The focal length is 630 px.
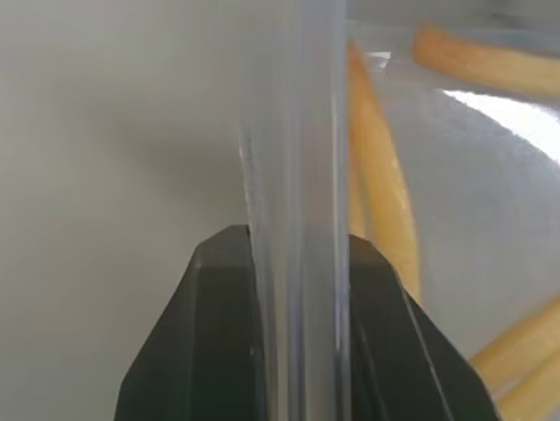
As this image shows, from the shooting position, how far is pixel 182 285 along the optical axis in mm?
77

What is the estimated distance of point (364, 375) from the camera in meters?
0.068

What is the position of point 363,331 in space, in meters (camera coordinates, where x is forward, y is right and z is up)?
(0.072, 0.009, -0.014)

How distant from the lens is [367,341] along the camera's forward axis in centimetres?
7.0

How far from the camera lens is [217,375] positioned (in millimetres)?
64

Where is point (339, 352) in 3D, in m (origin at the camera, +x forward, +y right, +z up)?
(0.071, 0.007, -0.016)

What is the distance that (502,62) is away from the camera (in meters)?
0.146

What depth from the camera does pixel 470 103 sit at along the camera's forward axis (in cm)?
14.5

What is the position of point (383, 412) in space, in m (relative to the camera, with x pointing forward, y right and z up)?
(0.063, 0.010, -0.020)

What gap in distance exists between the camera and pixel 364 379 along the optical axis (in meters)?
0.067

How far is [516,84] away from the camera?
0.146 m

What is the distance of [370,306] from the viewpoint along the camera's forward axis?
7.5 cm
